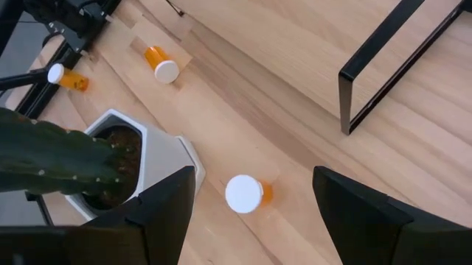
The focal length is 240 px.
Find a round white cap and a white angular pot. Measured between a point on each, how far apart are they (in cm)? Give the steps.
Round white cap: at (166, 72), depth: about 44.4 cm
White angular pot: at (167, 151), depth: about 31.3 cm
Difference across the image: about 14.2 cm
Depth difference = 44.4 - 31.3 = 13.1 cm
Distance = sqrt(difference across the image^2 + depth difference^2) = sqrt(14.2^2 + 13.1^2) = 19.3 cm
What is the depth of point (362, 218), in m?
0.07
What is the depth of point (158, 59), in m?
0.44
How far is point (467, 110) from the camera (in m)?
0.27
